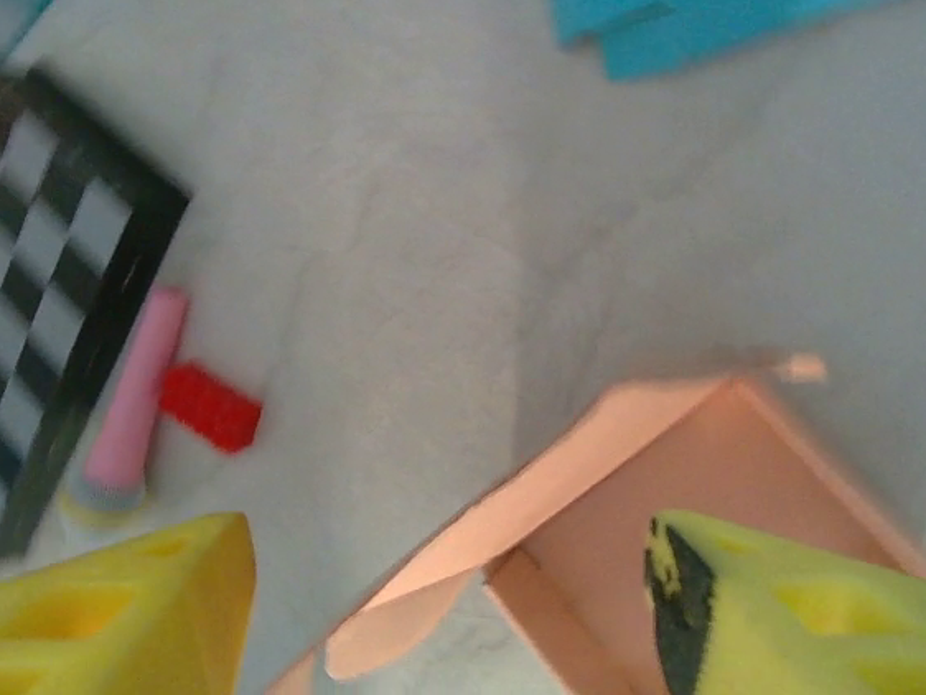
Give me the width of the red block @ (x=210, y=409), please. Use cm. about 3.4 centimeters
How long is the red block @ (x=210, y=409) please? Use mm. about 67 millimeters
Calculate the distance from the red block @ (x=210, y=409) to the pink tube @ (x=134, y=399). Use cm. about 5.7 centimeters
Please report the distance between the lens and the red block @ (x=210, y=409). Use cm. about 39.4 centimeters
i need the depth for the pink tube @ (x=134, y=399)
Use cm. about 41.1 centimeters
